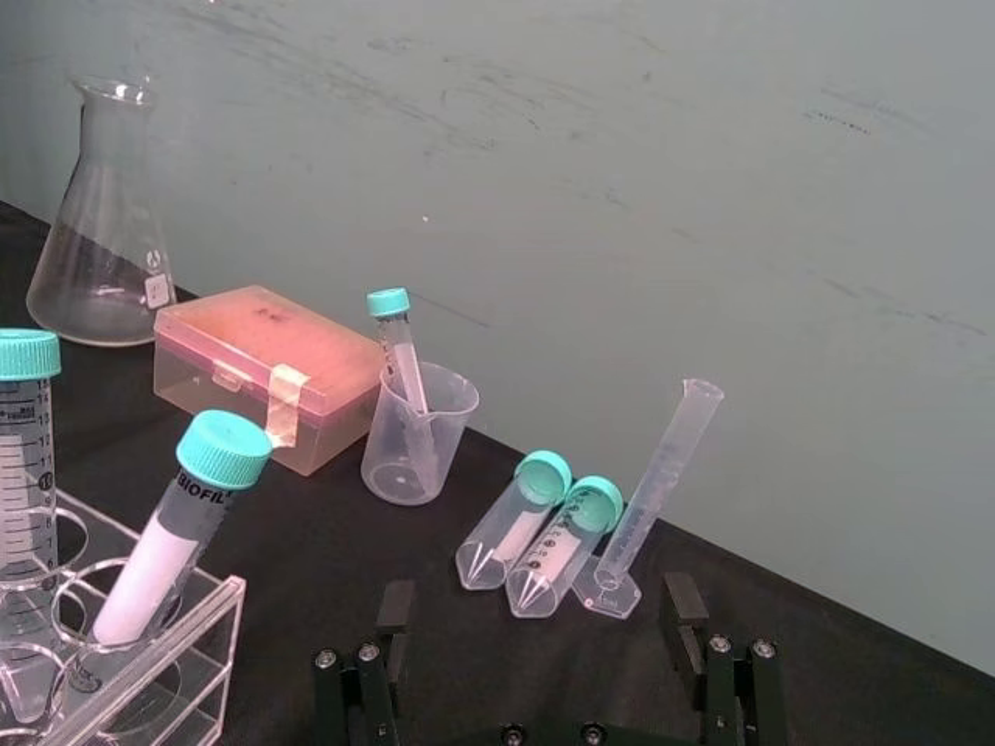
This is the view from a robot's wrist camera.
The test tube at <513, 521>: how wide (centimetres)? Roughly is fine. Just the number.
3

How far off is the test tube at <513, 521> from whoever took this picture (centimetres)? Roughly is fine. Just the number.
35

